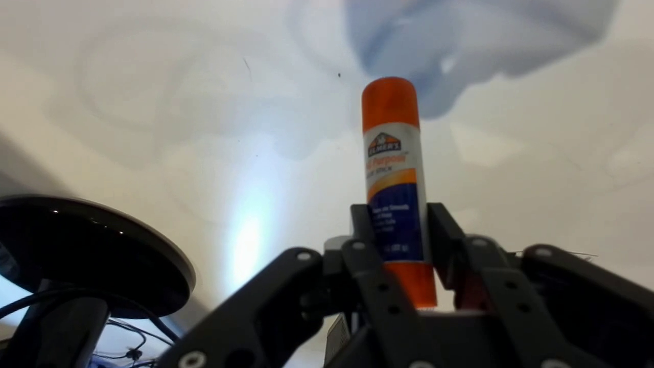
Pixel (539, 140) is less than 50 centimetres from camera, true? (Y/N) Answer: Y
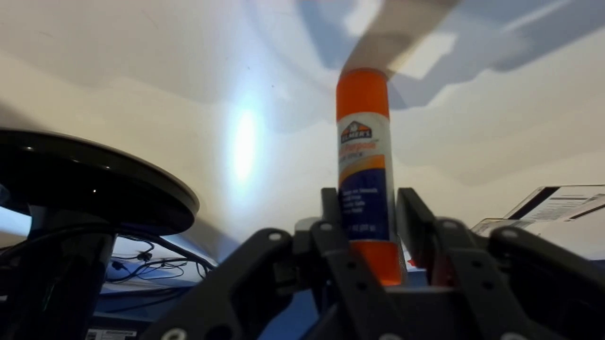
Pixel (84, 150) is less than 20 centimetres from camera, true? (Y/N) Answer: N
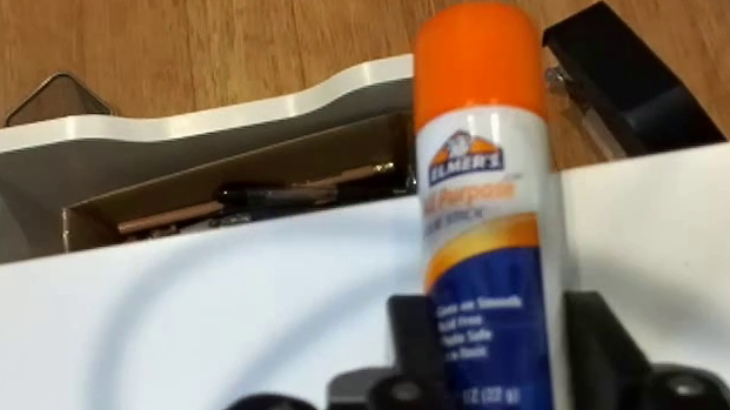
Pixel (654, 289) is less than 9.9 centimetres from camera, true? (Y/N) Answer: N
